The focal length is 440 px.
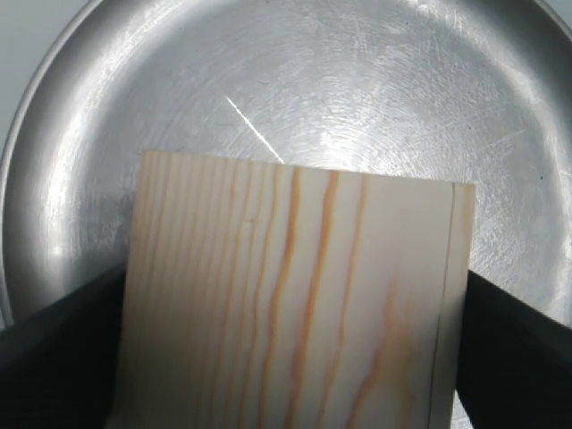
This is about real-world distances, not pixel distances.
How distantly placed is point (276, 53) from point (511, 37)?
0.350ft

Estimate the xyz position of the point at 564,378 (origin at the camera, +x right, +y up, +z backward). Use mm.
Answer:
(43, -28, -69)

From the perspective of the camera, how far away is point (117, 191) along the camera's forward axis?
7.39 inches

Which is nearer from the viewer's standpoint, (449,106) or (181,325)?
(181,325)

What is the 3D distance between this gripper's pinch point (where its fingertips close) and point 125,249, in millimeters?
95

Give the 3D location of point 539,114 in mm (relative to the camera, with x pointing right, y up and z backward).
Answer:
(115, 37, -202)

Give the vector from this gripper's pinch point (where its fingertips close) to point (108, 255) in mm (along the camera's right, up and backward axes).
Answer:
(-75, 9, -64)

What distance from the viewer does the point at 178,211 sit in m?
0.108

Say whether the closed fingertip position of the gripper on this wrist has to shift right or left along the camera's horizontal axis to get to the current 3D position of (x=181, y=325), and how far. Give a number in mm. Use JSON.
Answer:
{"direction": "left", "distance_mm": 26}

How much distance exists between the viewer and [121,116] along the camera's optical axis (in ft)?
0.629

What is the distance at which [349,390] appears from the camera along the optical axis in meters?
0.101

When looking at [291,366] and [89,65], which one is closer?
[291,366]

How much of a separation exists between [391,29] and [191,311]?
163 millimetres

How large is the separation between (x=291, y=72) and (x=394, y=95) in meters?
0.048

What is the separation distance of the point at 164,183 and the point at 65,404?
0.050 meters

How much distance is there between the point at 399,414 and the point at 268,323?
0.116 ft

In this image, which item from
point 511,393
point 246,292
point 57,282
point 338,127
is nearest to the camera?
point 511,393

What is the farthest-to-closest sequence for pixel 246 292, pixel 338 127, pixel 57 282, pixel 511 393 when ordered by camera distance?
1. pixel 338 127
2. pixel 57 282
3. pixel 246 292
4. pixel 511 393

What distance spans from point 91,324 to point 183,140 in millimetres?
114

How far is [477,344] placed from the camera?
9.8cm

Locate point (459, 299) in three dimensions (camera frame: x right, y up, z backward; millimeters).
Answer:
(40, -24, -103)

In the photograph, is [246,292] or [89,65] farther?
[89,65]

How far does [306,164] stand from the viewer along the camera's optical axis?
19.6cm

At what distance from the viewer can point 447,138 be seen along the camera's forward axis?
0.201 metres

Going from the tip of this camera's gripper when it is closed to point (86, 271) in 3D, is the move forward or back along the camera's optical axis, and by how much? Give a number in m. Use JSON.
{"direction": "forward", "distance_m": 0.062}

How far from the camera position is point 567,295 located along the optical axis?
0.195 meters

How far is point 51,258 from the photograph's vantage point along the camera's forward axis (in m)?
0.178
